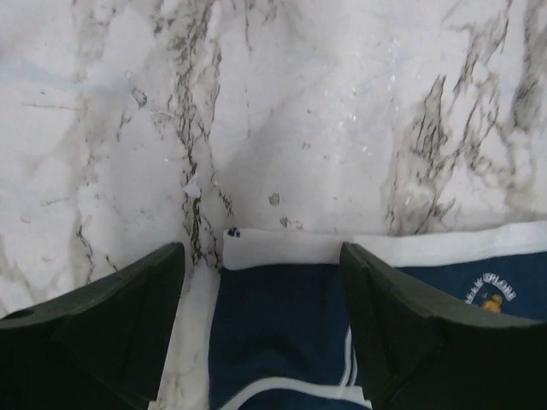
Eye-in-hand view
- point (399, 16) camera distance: 15 cm
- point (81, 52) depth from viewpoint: 13 cm
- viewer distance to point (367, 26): 15 cm
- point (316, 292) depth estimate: 17 cm
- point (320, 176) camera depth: 16 cm
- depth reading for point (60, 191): 14 cm
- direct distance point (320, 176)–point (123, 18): 11 cm
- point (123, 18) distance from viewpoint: 13 cm
